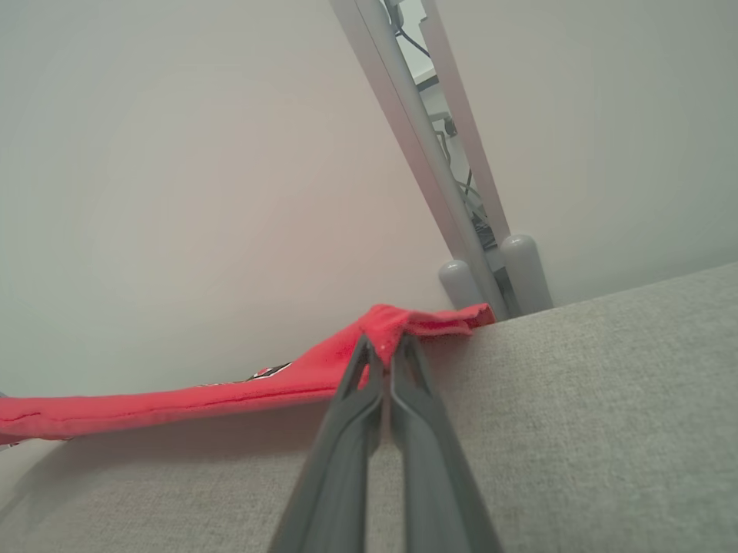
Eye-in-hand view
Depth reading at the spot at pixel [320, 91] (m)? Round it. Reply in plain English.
By my estimate, the spot at pixel [320, 91] is 0.36 metres from the camera.

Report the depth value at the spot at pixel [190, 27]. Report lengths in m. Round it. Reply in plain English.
The photo places the spot at pixel [190, 27] at a depth of 0.35 metres.

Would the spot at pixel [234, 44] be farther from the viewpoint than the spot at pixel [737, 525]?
yes

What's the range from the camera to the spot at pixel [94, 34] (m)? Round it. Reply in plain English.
The spot at pixel [94, 34] is at a depth of 0.37 metres.

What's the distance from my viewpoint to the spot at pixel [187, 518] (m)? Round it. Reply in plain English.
The camera is separated from the spot at pixel [187, 518] by 0.17 metres.

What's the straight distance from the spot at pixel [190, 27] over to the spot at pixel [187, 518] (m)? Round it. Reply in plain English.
The segment joining the spot at pixel [190, 27] and the spot at pixel [187, 518] has a length of 0.39 metres.

